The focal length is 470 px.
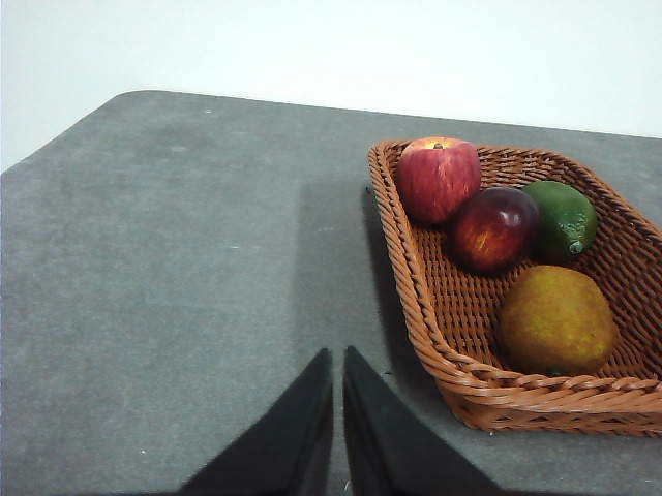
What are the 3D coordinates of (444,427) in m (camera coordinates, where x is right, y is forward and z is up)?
(0.055, 0.247, -0.094)

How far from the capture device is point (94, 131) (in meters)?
0.540

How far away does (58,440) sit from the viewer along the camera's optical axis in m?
0.220

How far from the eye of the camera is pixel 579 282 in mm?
266

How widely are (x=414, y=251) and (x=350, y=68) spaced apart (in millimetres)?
484

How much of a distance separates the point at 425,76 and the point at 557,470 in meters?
0.585

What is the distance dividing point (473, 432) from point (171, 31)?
2.083 feet

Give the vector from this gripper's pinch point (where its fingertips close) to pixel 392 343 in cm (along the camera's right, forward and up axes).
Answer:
(3.3, 17.2, -3.0)

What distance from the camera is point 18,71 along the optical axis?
2.163 feet

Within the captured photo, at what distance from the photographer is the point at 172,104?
25.60 inches

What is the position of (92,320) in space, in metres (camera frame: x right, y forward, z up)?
(-0.150, 0.288, -0.044)

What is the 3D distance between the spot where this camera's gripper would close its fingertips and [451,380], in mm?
93

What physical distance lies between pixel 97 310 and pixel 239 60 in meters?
0.486

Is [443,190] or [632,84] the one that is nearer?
[443,190]

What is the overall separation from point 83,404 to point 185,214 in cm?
20.0

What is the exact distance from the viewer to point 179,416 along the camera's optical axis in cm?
23.7

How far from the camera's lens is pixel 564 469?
9.19 inches

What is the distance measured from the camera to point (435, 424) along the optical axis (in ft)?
0.816

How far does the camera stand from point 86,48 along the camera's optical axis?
650mm

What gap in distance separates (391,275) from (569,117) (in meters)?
0.540

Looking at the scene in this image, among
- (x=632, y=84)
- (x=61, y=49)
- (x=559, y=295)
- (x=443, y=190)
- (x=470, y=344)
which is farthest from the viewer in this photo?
(x=632, y=84)

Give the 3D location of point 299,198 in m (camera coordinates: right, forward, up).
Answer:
(-0.038, 0.451, 0.048)

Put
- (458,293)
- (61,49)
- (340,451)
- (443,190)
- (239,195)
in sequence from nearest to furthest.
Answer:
(340,451) < (458,293) < (443,190) < (239,195) < (61,49)

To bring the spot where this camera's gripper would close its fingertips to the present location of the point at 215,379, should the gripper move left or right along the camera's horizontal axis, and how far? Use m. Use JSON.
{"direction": "left", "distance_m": 0.069}

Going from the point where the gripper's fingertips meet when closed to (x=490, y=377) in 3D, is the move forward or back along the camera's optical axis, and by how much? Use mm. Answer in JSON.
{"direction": "forward", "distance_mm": 77}

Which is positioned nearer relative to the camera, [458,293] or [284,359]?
[284,359]

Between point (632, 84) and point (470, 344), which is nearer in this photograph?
point (470, 344)
